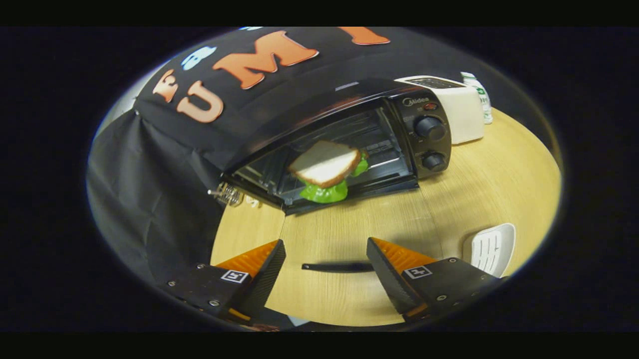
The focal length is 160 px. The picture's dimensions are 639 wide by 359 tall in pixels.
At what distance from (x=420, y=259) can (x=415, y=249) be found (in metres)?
0.123

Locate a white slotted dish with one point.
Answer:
(492, 250)

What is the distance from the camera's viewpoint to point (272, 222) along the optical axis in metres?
0.417

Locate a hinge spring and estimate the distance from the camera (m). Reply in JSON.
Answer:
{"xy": [227, 193], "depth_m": 0.625}

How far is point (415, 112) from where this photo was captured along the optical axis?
137 mm

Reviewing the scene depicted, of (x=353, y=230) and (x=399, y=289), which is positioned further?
(x=353, y=230)

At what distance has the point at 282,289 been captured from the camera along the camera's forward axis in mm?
269

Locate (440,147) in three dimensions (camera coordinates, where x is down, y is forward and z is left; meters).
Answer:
(-0.058, 0.169, -0.153)

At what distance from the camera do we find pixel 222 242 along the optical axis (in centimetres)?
53.1

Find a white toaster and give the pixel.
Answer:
(457, 107)

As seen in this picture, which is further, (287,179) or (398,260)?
(287,179)

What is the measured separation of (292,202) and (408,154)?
0.262m

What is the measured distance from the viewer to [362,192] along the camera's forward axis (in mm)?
280

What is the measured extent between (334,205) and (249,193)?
6.95 inches

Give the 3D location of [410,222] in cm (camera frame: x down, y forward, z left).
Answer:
(6.3, 21.9, -13.1)

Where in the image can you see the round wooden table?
(489,184)

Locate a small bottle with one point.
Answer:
(479, 96)

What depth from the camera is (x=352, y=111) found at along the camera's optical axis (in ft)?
0.535

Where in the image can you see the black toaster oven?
(350, 129)

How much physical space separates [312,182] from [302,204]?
0.371 feet

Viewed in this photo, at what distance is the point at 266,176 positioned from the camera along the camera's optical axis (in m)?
0.339

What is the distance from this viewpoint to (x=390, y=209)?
0.827 feet
